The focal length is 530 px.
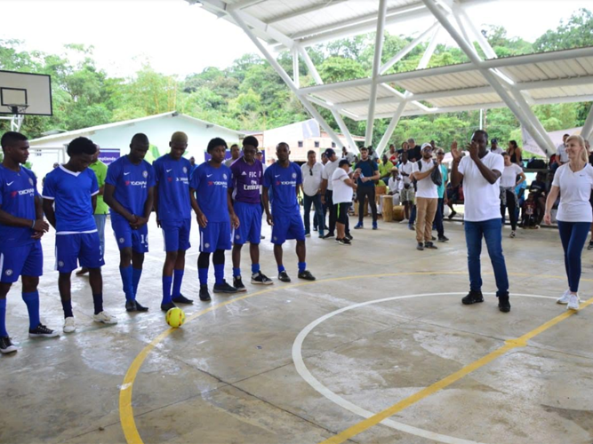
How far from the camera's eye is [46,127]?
38081 mm

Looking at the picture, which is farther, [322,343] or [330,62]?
[330,62]

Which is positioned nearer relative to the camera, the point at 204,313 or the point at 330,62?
the point at 204,313

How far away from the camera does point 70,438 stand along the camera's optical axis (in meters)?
3.18

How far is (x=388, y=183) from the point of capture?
1628cm

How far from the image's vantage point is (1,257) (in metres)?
4.72

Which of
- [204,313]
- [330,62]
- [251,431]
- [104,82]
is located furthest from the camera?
[104,82]

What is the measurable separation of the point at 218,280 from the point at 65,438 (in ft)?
12.5

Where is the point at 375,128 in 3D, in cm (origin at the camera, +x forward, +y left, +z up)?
(4470, -669, 794)

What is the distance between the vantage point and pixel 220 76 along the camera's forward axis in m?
69.0

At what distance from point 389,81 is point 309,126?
1407 centimetres

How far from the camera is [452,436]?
3.12 metres

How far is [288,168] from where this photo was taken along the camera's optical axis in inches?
293

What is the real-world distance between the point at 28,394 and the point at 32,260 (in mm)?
1528

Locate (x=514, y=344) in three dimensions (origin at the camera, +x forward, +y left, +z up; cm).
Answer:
(473, -195, -109)

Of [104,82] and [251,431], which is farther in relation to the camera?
[104,82]

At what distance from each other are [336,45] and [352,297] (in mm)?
56998

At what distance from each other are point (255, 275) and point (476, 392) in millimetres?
4144

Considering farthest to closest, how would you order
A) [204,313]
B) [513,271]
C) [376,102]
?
[376,102] > [513,271] > [204,313]

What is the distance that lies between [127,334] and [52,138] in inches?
842

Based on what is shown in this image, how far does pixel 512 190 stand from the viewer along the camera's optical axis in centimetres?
1182

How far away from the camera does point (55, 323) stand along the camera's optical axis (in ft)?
18.7

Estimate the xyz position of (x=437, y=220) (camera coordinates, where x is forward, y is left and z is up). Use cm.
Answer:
(1127, -301, 3)
